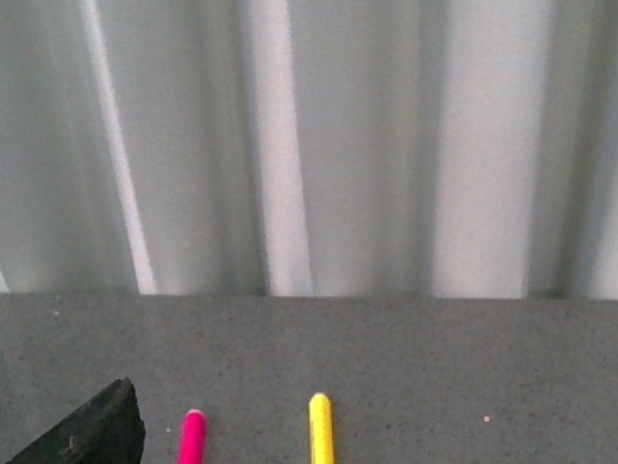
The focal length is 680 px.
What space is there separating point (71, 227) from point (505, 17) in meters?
0.455

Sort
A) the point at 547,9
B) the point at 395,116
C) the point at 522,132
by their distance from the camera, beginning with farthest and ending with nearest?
the point at 395,116 > the point at 522,132 > the point at 547,9

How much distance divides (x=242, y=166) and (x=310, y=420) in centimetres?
25.6

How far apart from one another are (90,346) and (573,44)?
0.485 meters

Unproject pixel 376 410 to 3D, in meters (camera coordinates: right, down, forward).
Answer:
(0.052, 0.136, 0.505)

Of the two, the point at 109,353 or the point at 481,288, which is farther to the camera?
the point at 481,288

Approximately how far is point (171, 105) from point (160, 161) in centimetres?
5.1

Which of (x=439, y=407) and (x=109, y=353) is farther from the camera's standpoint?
(x=109, y=353)

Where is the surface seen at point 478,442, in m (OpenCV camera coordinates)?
(0.121, 0.151, 0.470)

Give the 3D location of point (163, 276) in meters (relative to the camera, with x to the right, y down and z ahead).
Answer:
(-0.140, 0.044, 0.662)

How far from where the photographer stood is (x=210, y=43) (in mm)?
584

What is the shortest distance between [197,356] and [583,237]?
377 millimetres

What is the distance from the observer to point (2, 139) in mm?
618

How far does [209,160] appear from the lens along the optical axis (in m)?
0.630

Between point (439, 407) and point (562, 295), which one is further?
point (562, 295)

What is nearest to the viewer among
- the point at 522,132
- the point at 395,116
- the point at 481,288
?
the point at 522,132

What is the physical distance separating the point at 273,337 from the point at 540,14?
1.132 feet

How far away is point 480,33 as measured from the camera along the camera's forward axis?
0.520 meters

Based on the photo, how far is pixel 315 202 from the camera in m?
0.599

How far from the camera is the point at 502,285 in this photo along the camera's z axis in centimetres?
63.1

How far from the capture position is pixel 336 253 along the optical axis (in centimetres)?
63.5

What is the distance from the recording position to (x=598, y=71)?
564 millimetres

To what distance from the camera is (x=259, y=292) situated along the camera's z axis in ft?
2.285
